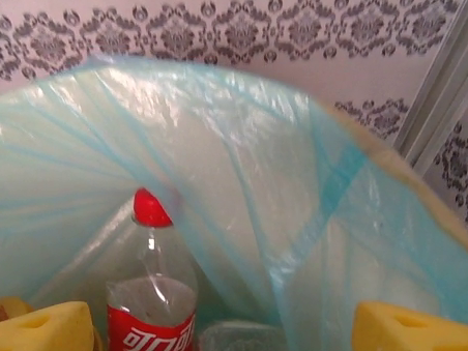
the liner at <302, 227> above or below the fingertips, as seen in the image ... above
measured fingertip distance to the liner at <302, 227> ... 14 cm
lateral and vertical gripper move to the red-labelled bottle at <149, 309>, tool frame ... left 5 cm, then down 13 cm
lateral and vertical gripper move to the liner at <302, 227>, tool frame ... right 4 cm, then down 5 cm
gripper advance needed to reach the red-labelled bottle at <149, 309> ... 13 cm
